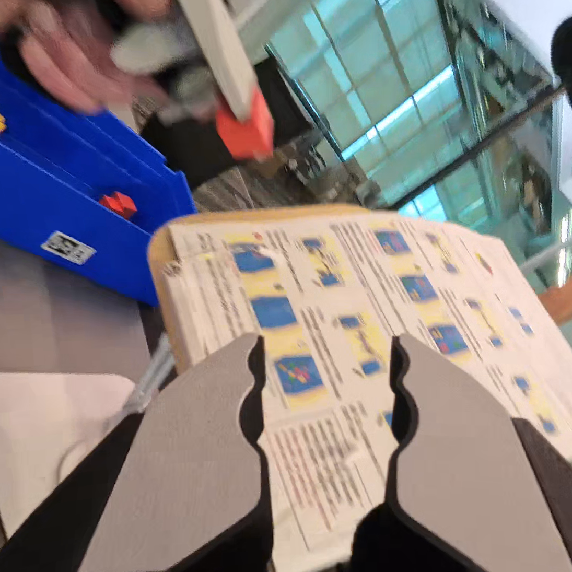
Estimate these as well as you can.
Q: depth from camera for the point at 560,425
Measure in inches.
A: Around 13 in.
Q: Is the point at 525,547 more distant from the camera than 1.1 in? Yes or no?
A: Yes.
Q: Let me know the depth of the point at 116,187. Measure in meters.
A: Around 0.67 m.
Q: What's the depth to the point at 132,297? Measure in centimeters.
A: Around 57 cm.
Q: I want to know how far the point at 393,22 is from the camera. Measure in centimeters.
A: Around 561 cm.
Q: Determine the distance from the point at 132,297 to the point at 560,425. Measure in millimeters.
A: Around 503 mm.
